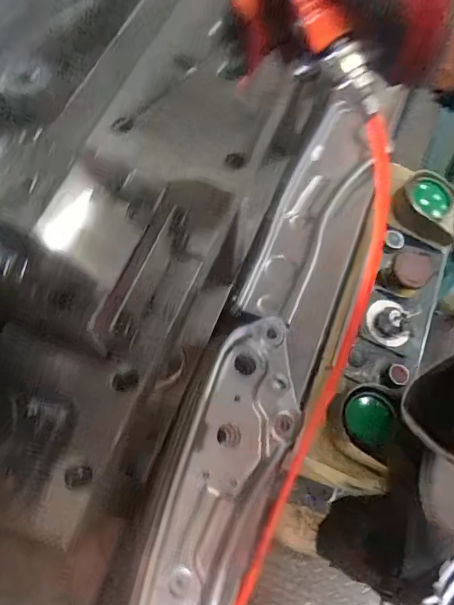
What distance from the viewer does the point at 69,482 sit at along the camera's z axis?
33.8 centimetres

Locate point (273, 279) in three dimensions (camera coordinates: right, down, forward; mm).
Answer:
(63, -27, 667)

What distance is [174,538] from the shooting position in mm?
441

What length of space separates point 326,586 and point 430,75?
46.31 inches

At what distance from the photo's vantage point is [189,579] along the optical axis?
0.43 metres

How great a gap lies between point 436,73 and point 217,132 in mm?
231

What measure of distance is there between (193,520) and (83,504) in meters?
0.16

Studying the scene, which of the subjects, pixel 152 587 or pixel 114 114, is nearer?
pixel 152 587

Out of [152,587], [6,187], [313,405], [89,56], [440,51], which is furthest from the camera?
[313,405]

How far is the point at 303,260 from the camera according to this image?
69.2cm

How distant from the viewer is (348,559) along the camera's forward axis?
897 millimetres

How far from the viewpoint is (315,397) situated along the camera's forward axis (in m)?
0.61

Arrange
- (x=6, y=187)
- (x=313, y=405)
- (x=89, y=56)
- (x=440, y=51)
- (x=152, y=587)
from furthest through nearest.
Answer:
(x=313, y=405)
(x=89, y=56)
(x=152, y=587)
(x=440, y=51)
(x=6, y=187)

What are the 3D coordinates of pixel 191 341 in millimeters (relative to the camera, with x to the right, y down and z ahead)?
(-47, 54, 636)

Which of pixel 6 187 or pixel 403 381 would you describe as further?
pixel 403 381

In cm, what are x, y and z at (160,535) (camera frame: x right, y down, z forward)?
(-6.2, 22.2, 43.9)

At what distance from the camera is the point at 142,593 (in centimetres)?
41.6

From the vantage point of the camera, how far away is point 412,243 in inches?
30.31

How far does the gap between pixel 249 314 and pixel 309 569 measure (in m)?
0.86

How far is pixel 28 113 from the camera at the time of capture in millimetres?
404

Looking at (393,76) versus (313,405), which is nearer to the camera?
(393,76)

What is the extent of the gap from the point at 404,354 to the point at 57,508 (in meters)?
0.52

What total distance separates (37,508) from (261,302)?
395 mm
